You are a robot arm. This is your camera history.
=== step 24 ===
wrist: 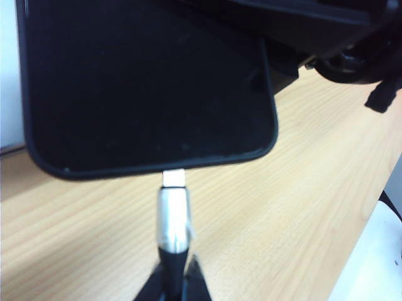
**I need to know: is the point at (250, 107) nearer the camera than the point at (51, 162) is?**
no

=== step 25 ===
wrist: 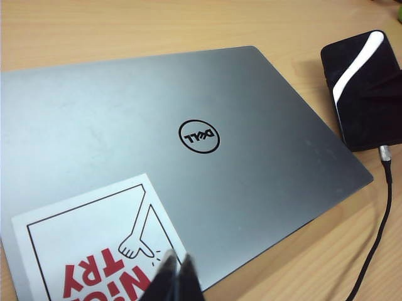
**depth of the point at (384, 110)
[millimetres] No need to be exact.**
approximately 334 millimeters

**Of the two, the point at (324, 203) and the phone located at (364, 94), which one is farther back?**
the phone located at (364, 94)

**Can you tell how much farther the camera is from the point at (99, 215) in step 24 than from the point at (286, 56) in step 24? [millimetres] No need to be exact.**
approximately 26 millimeters

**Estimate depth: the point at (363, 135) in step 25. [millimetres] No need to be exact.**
approximately 335 millimeters

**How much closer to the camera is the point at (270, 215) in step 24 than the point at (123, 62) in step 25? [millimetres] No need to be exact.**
51 millimeters

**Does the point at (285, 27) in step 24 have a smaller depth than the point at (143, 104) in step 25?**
yes

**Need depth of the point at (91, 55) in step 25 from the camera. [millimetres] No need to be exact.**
approximately 316 millimeters

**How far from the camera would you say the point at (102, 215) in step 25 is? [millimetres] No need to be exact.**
approximately 195 millimeters

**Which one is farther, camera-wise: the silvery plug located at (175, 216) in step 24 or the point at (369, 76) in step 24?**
the point at (369, 76) in step 24

